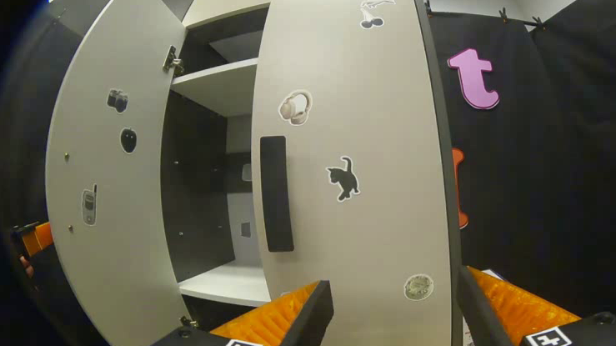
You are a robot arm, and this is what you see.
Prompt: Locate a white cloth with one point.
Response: I can't answer that: there isn't a white cloth in the photo.

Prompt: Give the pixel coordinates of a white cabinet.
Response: [226, 0]

